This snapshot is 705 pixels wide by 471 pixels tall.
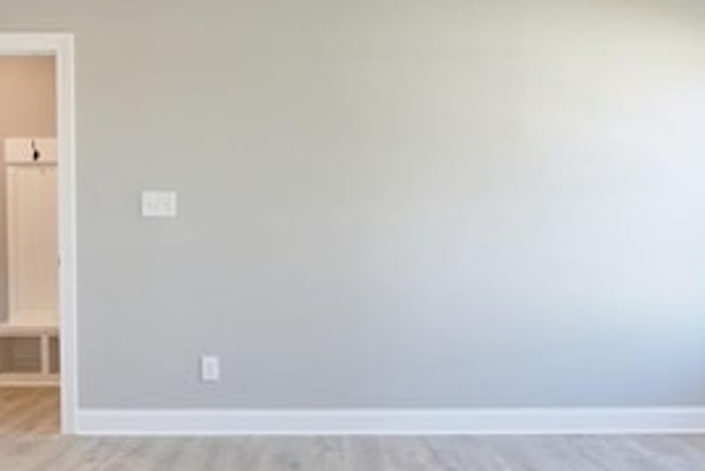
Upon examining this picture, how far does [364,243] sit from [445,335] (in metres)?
0.67

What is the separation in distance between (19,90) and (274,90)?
2.87 m

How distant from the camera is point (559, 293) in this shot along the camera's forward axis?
3955 mm

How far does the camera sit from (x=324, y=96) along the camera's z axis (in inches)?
156

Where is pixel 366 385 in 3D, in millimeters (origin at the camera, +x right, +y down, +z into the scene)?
(81, 828, 3924)

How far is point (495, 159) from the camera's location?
397 cm

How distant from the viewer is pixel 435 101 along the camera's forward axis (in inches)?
156

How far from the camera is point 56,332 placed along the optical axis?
17.3ft

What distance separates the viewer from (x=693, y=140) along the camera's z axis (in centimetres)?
398

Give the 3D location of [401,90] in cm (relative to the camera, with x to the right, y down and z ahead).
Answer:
(26, -76, 396)

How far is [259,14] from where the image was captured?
3952 mm

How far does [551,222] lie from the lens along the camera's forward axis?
396cm

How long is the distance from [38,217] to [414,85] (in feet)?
11.1

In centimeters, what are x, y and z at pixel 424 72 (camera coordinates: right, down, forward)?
(39, -86, 396)

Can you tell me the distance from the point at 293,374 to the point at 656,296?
2027mm

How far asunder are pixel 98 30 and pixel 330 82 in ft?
4.13

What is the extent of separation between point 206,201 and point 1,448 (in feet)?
5.36

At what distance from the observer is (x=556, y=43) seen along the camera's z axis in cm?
398
